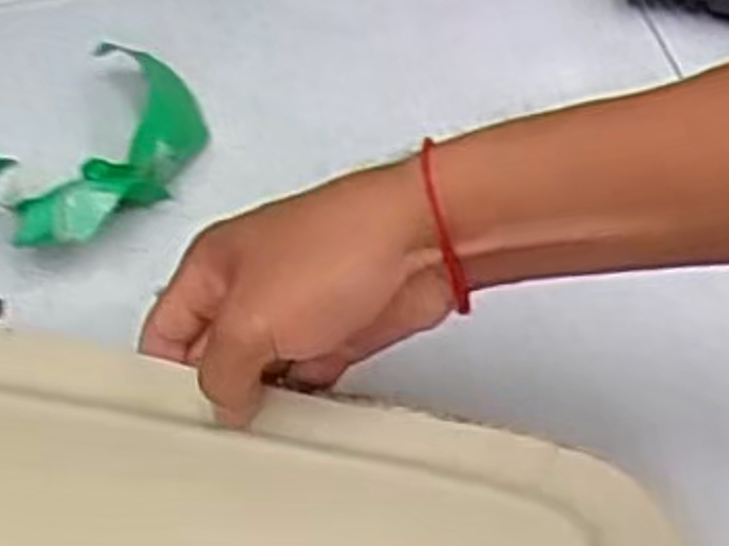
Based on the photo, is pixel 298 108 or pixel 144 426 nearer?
pixel 144 426

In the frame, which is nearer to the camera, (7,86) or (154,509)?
(154,509)

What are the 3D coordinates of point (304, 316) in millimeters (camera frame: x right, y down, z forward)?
(-21, 15, 413)

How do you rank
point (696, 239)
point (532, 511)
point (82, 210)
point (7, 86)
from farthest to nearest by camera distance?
point (7, 86) → point (82, 210) → point (532, 511) → point (696, 239)

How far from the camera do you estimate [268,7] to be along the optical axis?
703 mm

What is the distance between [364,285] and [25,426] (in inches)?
6.13

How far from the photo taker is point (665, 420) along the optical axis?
0.555 metres

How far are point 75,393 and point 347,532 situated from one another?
0.120 m

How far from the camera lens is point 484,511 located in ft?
1.463

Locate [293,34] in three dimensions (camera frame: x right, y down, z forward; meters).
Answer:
(-0.041, -0.139, 0.696)

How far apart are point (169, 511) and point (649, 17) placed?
0.411m

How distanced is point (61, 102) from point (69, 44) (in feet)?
0.139

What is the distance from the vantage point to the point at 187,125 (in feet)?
2.101

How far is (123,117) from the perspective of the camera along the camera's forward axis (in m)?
0.651

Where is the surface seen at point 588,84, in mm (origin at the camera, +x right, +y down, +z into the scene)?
(129, -109, 687)

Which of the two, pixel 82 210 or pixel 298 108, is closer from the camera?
pixel 82 210

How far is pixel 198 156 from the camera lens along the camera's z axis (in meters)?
0.632

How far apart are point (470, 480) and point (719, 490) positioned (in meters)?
0.149

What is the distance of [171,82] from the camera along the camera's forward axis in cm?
65.6

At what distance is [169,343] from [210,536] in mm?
79

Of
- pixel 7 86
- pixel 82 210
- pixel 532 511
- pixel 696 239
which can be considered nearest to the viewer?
pixel 696 239

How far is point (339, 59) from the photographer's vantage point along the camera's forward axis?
27.16 inches

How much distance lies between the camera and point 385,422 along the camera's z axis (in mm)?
465
